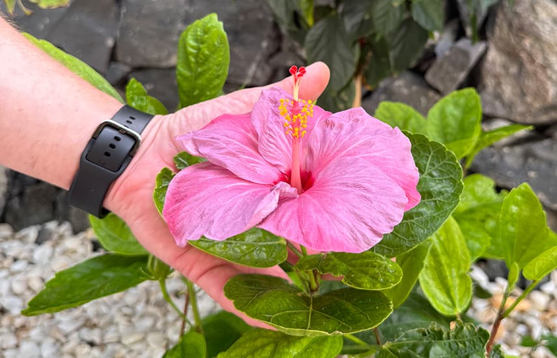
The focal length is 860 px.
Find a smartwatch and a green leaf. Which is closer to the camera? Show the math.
Smartwatch: at (106, 159), depth ≈ 54.0 cm
Green leaf: at (306, 307), depth ≈ 46.3 cm
Compare the depths: 46.3 < 54.0
Answer: green leaf
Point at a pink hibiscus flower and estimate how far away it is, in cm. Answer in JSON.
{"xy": [294, 176], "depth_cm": 45.4}
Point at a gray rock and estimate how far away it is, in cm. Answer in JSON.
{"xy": [403, 93], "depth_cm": 108.3}
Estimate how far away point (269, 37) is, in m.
1.07
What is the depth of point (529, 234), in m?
0.51
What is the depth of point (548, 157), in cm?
103.1
